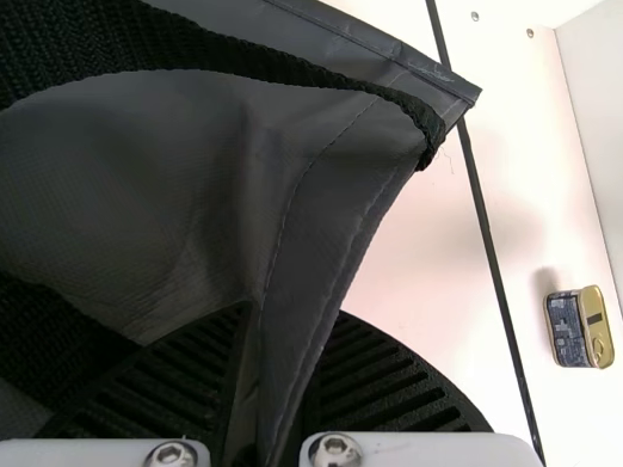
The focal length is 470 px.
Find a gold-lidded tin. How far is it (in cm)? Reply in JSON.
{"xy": [577, 314], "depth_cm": 55.0}
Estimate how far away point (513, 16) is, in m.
0.650
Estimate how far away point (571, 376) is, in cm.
59.3
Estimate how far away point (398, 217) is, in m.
0.451
